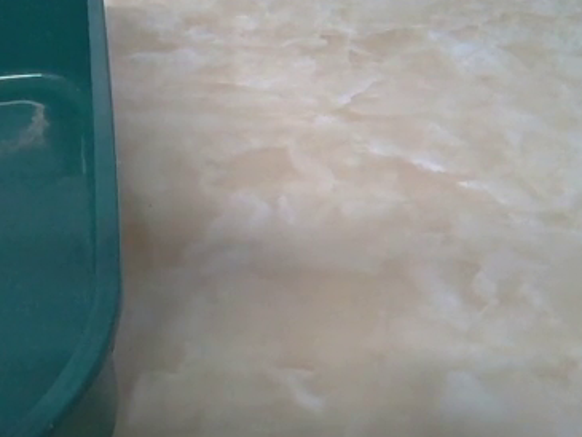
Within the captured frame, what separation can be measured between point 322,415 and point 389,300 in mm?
50

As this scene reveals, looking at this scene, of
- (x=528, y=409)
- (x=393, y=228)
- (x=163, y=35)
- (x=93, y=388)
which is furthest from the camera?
(x=163, y=35)

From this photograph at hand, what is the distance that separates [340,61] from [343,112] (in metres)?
0.04

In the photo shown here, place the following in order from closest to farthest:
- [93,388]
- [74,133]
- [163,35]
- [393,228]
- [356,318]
1. [93,388]
2. [356,318]
3. [393,228]
4. [74,133]
5. [163,35]

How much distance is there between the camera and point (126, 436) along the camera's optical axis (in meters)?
0.18

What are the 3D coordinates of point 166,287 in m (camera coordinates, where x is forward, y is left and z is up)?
(0.218, 0.044, -0.024)

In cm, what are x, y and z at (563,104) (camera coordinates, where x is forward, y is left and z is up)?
(30.4, -12.8, 5.3)

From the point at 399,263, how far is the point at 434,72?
13.0 cm

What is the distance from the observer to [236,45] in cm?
33.1

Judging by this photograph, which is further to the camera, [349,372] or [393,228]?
[393,228]

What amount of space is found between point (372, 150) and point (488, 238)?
0.209ft

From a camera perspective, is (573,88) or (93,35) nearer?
(93,35)

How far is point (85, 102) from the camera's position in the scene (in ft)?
0.93

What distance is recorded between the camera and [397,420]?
0.614ft

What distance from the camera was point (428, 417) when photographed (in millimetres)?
189

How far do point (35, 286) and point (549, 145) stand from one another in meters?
0.22

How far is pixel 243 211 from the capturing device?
246 millimetres

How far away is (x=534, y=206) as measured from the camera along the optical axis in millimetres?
254

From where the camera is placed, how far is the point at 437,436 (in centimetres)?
18.5

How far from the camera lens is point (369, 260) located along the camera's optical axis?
0.23 m

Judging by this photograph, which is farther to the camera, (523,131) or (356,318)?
(523,131)

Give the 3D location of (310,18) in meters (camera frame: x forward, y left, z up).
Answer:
(0.353, -0.010, 0.111)

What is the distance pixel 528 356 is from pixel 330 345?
0.06 m
